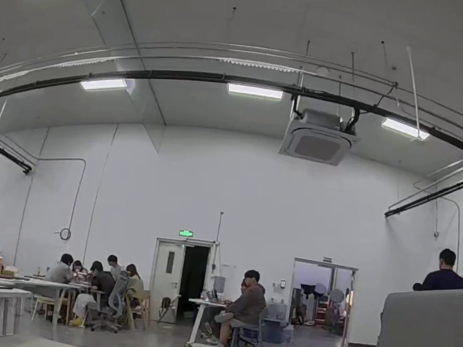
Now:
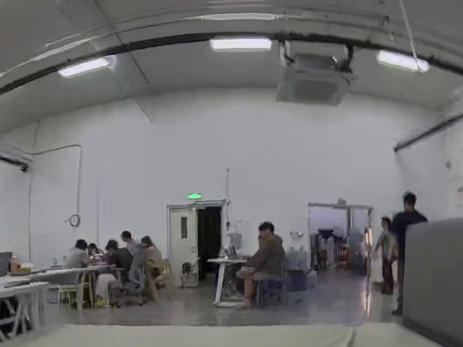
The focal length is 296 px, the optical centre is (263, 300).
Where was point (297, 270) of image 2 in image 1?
[275, 322]
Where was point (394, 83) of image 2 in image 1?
[394, 149]
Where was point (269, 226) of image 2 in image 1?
[254, 274]
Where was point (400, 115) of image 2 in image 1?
[395, 181]
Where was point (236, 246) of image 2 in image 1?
[218, 289]
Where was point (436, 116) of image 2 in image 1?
[429, 185]
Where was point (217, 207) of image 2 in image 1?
[206, 248]
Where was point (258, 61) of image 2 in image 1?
[268, 111]
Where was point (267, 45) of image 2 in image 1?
[279, 96]
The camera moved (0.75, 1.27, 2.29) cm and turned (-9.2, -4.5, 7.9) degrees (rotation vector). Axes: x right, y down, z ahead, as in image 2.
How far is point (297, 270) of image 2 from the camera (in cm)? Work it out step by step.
In image 1: (275, 322)
Lens distortion: small
Without the rotation = (275, 322) rotated by (9.2, 4.5, -7.9) degrees = (298, 271)
Disparity in x = 298 - 297 = 1 px, too small to triangulate
Depth by eye: about 625.3 cm
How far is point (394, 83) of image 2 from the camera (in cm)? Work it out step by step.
In image 1: (394, 149)
Lens distortion: too large to triangulate
Depth by eye: about 563.5 cm
